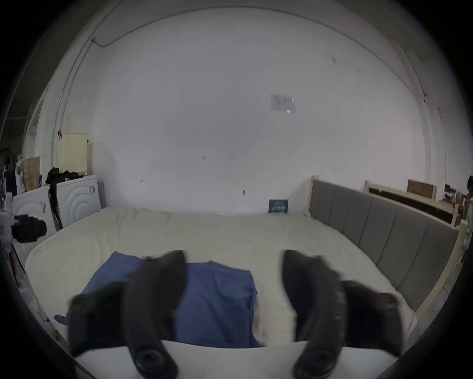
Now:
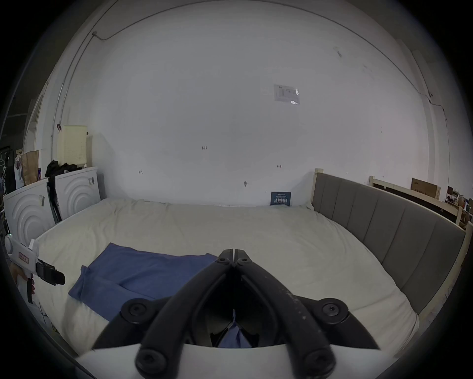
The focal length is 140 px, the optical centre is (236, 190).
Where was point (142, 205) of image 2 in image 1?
[143, 214]
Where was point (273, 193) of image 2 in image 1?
[271, 201]
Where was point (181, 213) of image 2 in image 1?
[182, 222]
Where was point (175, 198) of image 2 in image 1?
[175, 206]
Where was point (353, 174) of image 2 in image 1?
[349, 180]
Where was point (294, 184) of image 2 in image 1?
[291, 192]
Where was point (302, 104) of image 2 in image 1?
[298, 112]
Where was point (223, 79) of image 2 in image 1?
[221, 89]
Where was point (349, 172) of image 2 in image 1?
[344, 178]
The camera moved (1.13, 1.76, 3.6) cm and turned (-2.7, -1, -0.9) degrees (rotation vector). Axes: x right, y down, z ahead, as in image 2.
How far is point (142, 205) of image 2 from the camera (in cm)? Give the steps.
Same point in image 1: (143, 214)
Lens distortion: too large to triangulate
Depth by eye ≈ 97.7 cm
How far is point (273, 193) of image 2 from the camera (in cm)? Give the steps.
Same point in image 1: (271, 201)
Lens distortion: small
With the camera's turn undone = (271, 201) rotated by (2.7, 1, 0.9) degrees = (273, 195)
Disparity in y = 195 - 193 = 2 px, too small to triangulate
Depth by eye ≈ 114.8 cm
